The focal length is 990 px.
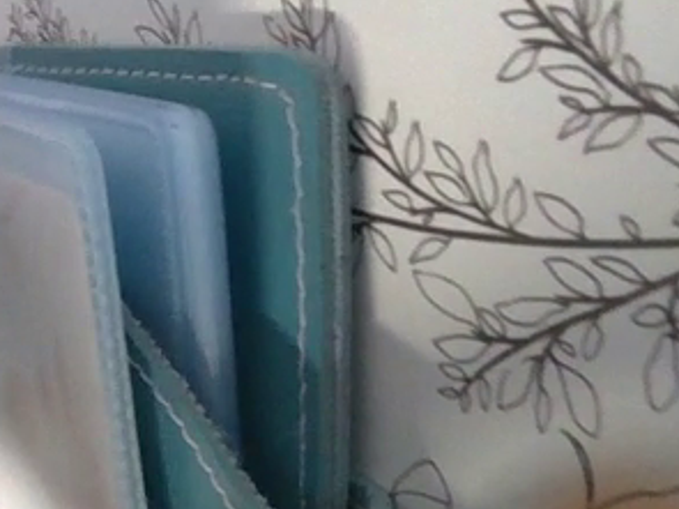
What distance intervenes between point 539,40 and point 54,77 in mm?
66

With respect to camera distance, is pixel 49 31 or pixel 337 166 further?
pixel 49 31

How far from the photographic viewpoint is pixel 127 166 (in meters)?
0.09

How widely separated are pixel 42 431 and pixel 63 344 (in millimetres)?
15

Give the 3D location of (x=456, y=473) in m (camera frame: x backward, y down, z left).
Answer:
(-0.087, 0.019, -0.010)

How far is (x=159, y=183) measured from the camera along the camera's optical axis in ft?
0.30

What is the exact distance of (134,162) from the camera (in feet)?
0.30

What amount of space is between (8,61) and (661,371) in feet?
0.31

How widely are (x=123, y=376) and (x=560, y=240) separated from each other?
4.4cm

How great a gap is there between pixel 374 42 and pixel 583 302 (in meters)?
0.03

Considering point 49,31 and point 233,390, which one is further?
point 49,31

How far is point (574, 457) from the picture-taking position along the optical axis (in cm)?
7.7

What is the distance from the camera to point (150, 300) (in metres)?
0.10

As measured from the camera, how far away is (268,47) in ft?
0.30

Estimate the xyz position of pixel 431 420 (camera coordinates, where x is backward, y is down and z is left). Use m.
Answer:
(-0.088, 0.015, -0.008)

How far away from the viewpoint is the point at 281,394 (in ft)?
0.31

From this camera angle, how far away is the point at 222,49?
9.6 centimetres

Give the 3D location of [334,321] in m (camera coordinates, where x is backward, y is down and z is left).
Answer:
(-0.091, 0.006, 0.001)

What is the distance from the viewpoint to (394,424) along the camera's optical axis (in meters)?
0.09

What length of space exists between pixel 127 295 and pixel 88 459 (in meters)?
0.02
